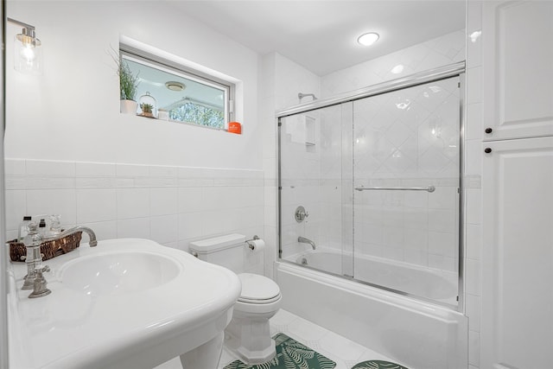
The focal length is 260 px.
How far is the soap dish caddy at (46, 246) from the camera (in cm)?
102.1
